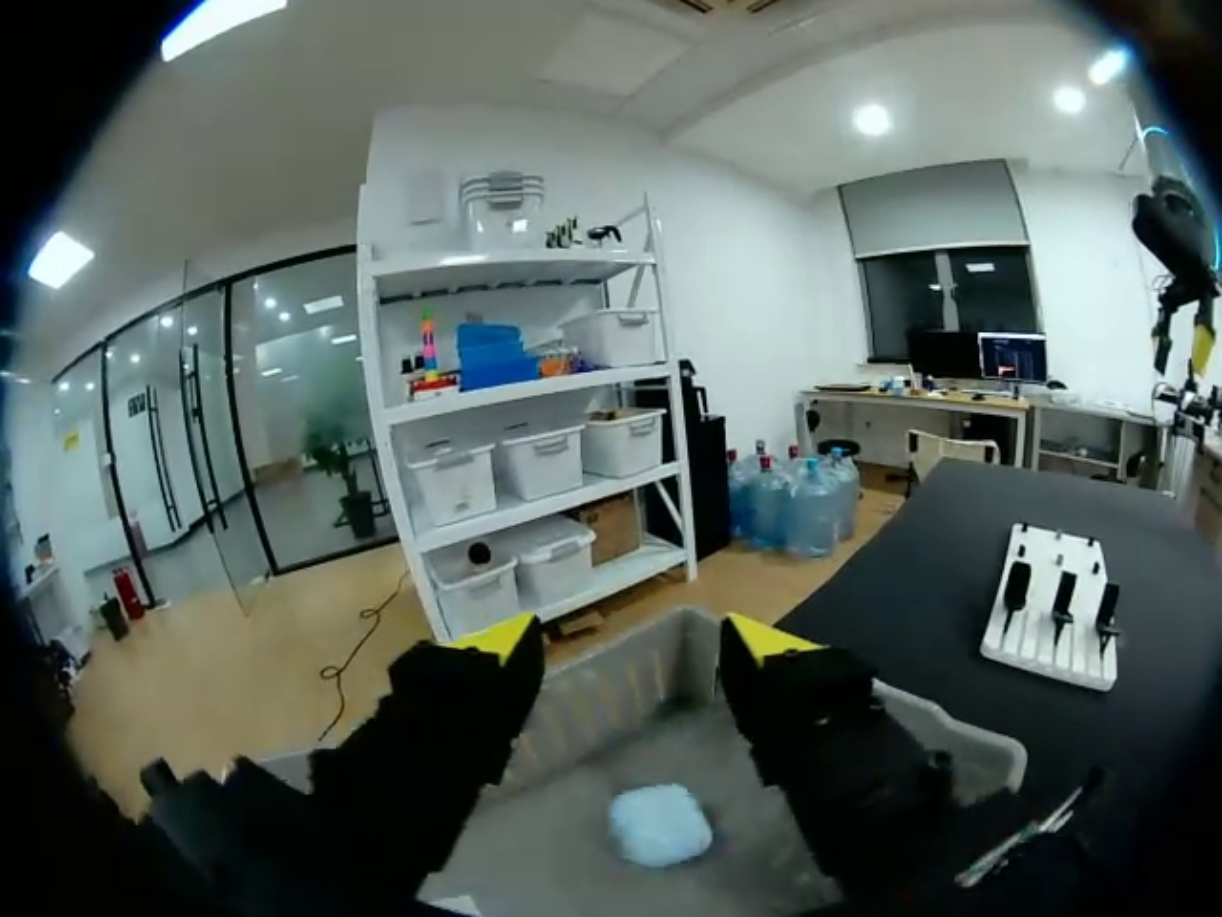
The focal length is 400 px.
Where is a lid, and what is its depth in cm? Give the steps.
Pixel: (531, 543)
Opposite edges: (507, 552), (589, 527)
Span in pixels = √((589 − 507)² + (552 − 527)²) = 86 px
True span ≈ 33.7 cm
Distance from the camera = focal length × true span / span in pixels = 400 × 33.7 / 86 = 156.7 cm
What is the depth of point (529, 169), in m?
1.589
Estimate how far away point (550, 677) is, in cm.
20.9
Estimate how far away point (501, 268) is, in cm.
130.0
